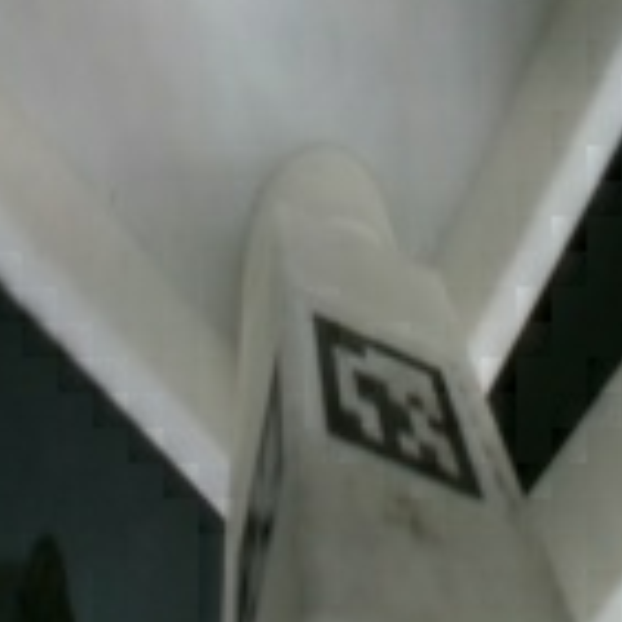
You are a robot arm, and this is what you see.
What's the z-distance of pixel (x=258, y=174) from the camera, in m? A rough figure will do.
Estimated at 0.15 m.
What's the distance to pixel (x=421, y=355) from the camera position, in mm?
Close to 104 mm.
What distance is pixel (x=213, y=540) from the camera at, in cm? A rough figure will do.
It's about 17 cm away.
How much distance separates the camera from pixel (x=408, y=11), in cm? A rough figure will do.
The depth is 14 cm.
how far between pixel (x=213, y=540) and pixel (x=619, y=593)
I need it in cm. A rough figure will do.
Straight line: 9 cm.
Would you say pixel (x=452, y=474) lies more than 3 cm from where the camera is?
Yes.
